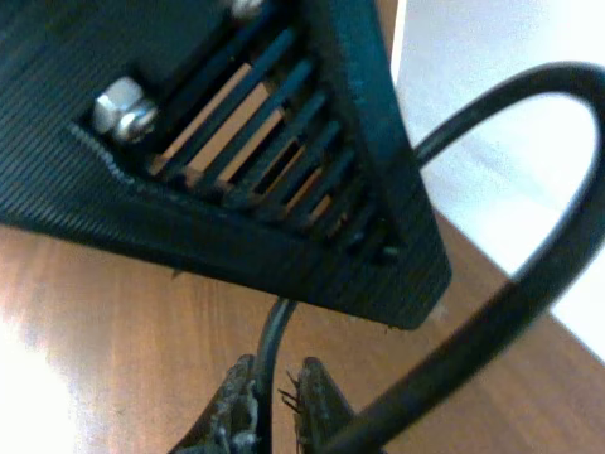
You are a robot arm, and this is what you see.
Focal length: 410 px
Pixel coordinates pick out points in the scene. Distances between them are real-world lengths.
Operator: What's the length of the vector from the spot at [395, 376] to the spot at [80, 280]? A rough figure will do.
Robot: 43 cm
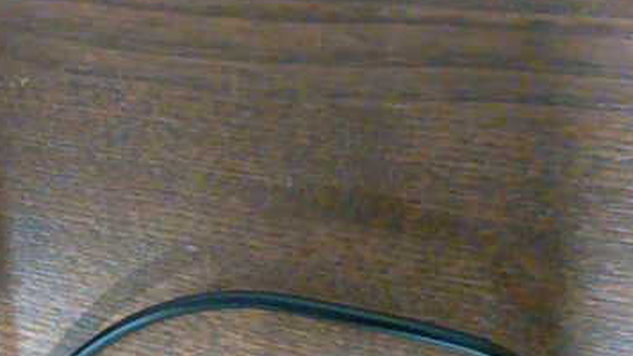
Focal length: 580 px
Operator: What's the length of the vector from the spot at [93, 351] to the spot at [336, 82]? A rough figure will do.
Robot: 8 cm
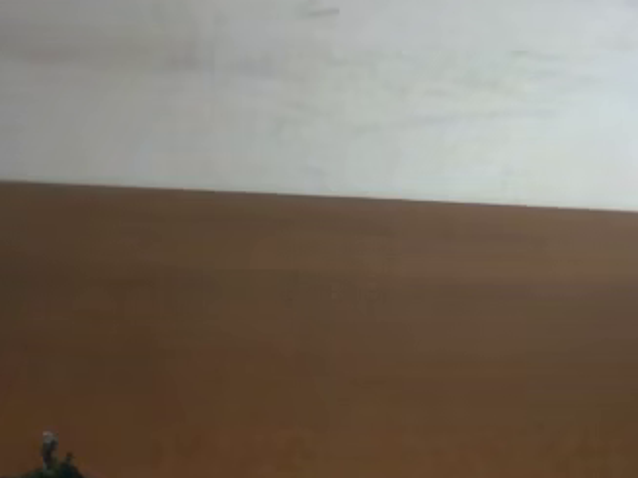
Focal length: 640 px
Operator: What's the length of the vector from the spot at [133, 59] to the spot at [484, 16]? A rough figure will do.
Robot: 31 cm
